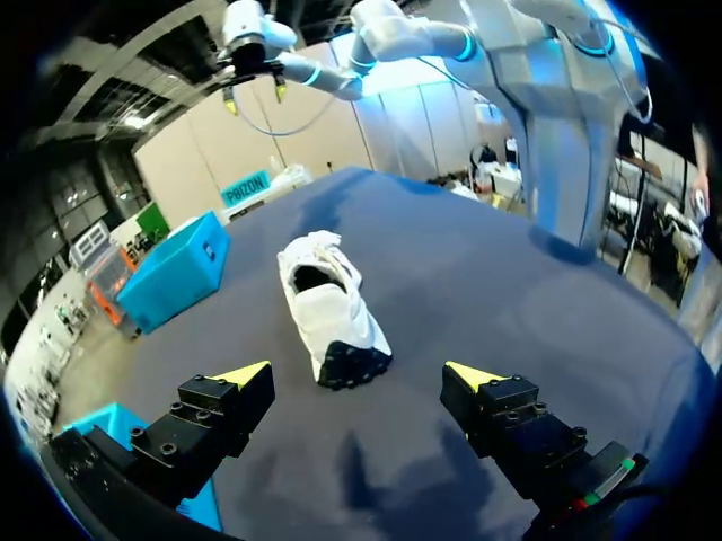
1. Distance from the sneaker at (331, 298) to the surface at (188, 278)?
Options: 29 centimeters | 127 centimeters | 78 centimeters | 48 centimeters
48 centimeters
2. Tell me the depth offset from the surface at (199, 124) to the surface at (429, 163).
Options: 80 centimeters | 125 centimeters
80 centimeters
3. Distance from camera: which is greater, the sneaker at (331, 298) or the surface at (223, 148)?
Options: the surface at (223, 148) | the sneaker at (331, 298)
the surface at (223, 148)
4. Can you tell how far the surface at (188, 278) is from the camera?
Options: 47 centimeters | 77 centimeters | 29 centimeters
47 centimeters
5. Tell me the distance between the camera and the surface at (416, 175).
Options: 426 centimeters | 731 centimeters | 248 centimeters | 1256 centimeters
248 centimeters
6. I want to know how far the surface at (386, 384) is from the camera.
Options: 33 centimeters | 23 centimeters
23 centimeters
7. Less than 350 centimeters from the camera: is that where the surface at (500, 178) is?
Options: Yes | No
Yes
